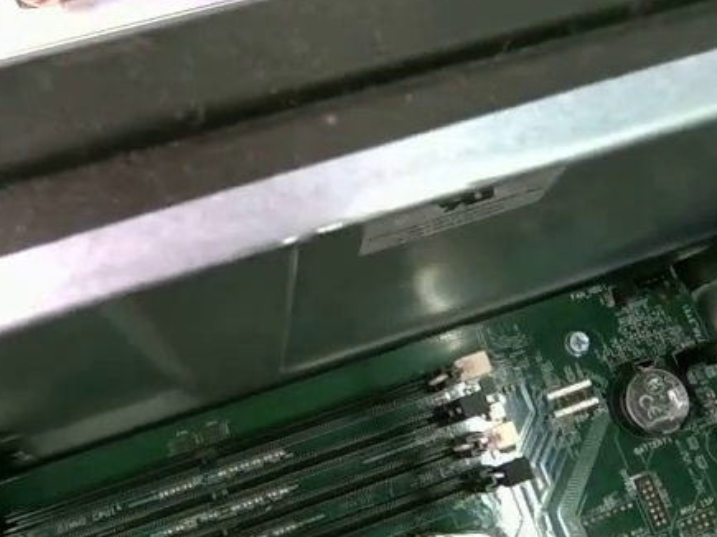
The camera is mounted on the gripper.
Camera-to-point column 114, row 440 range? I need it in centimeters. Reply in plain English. Maybe 17.7 cm.
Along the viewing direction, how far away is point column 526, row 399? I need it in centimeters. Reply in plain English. It's 19.8 cm away.
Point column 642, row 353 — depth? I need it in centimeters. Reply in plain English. Looks like 20.9 cm.
